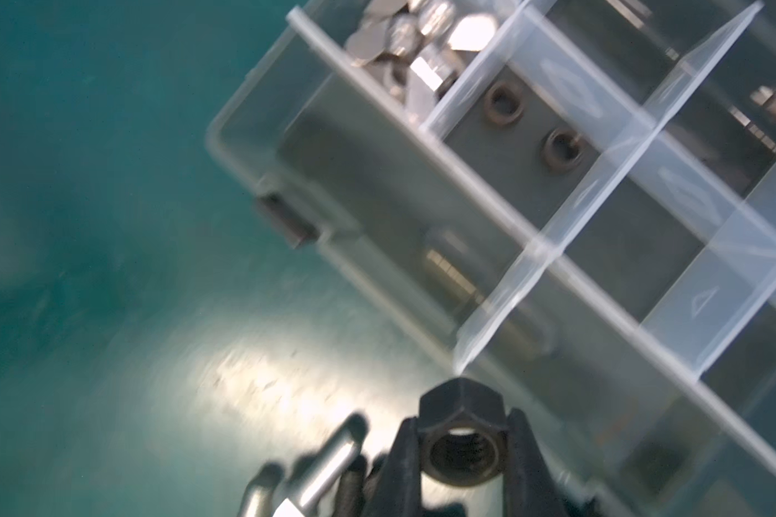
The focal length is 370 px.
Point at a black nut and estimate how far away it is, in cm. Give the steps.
Pixel: (460, 409)
Endpoints: (419, 436), (506, 427)
Size in pixels = √((506 − 419)² + (436 − 427)²) = 87 px
Actual size ≈ 1.9 cm
Depth = focal length × actual size / size in pixels = 370 × 1.9 / 87 = 8.1 cm
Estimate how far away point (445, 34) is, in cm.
17.7
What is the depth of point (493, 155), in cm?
20.3
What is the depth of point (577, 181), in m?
0.203
